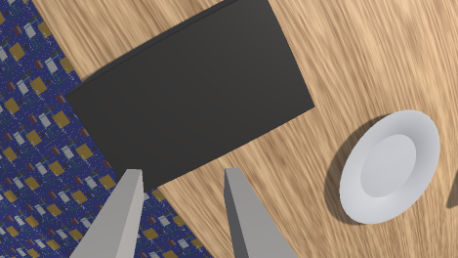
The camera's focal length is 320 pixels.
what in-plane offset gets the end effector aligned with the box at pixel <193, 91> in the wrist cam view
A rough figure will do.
0.01 meters to the right; 0.02 meters up
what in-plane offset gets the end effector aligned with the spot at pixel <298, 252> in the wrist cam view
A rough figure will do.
0.14 meters to the right; 0.22 meters down
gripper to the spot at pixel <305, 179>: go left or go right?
right
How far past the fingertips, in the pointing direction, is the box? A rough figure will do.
0.08 meters
